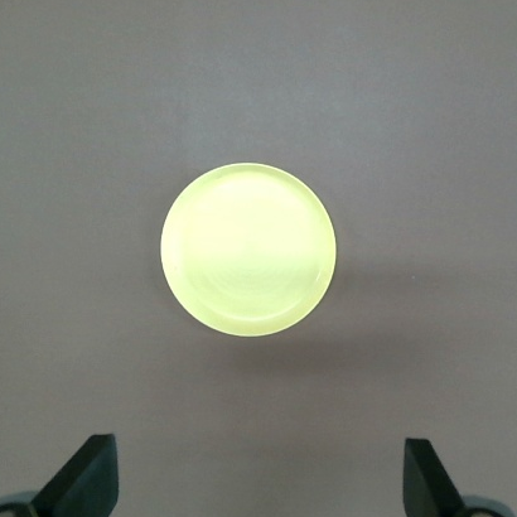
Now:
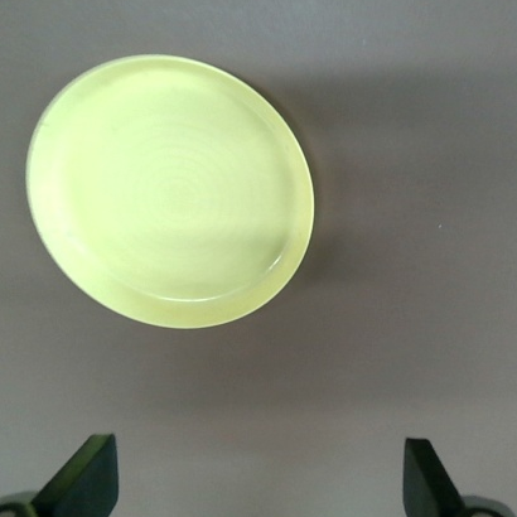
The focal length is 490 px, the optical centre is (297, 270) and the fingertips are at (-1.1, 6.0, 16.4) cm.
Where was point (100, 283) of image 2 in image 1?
[190, 301]
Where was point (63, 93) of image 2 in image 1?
[195, 180]
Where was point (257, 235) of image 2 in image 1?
[297, 276]
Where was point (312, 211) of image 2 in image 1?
[333, 260]
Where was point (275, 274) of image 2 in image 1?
[305, 302]
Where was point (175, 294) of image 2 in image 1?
[238, 313]
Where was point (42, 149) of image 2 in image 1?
[174, 212]
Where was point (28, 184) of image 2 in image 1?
[162, 231]
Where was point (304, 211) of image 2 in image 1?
[328, 260]
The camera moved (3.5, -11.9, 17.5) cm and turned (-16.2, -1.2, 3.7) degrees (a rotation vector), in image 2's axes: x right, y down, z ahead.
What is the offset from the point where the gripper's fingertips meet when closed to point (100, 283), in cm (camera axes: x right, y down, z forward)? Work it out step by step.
Match in image 1: (190, 301)
Lens distortion: small
Without the rotation = (190, 301) rotated by (16.2, 1.2, -3.7) degrees = (196, 168)
Parallax in y = 168 - 283 = -115 px
Pixels from centre = 168 - 270 = -102 px
Depth = (focal length * move down - pixels from centre * move ahead) / parallax = (490 * (-11.9) - (-102) * 17.5) / (-115) = (-5831 - (-1785)) / (-115) = -4046 / (-115) = 35.2 cm
Right of the camera = (x - centre x) * depth / focal length = (100 - 297) * 35.2 / 490 = -14.2 cm
Down from the camera = (y - centre y) * depth / focal length = (283 - 270) * 35.2 / 490 = 0.9 cm
From the fingertips = (right, down, depth) - fingertips = (-14.2, 0.9, 35.2) - (-1.1, 6.0, 16.4) = (-13.1, -5.1, 18.8) cm
Between the fingers? no
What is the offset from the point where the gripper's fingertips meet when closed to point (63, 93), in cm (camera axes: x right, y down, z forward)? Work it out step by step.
Match in image 1: (195, 180)
Lens distortion: small
Without the rotation = (195, 180) rotated by (16.2, 1.2, -3.7) degrees = (185, 33)
Parallax in x = 185 - 63 = 122 px
Pixels from centre = 185 - 297 = -112 px
Depth = (focal length * move right - pixels from centre * move ahead) / parallax = (490 * 3.5 - (-112) * 17.5) / 122 = (1715 - (-1960)) / 122 = 3675 / 122 = 30.1 cm
Right of the camera = (x - centre x) * depth / focal length = (63 - 297) * 30.1 / 490 = -14.4 cm
Down from the camera = (y - centre y) * depth / focal length = (93 - 270) * 30.1 / 490 = -10.9 cm
From the fingertips = (right, down, depth) - fingertips = (-14.4, -10.9, 30.1) - (-1.1, 6.0, 16.4) = (-13.3, -16.9, 13.7) cm
Between the fingers? no
